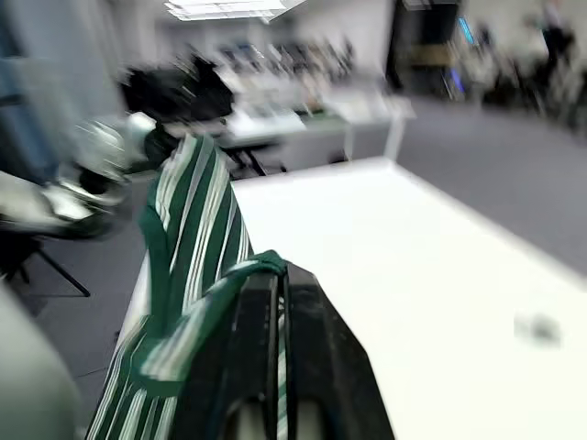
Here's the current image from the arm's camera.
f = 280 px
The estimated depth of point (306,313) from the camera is 6.9 cm.
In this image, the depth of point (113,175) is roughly 40.1 cm.
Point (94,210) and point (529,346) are 60.3 cm apart.
